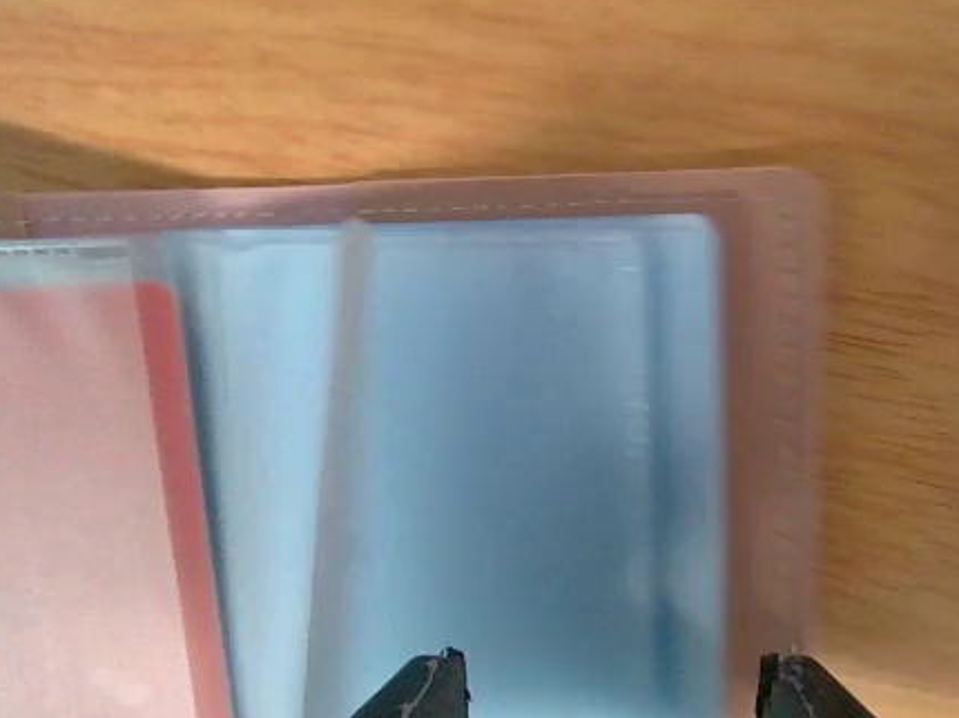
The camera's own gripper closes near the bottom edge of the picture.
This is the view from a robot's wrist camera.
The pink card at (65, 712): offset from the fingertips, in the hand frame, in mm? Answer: left: 69 millimeters; down: 13 millimeters; forward: 10 millimeters
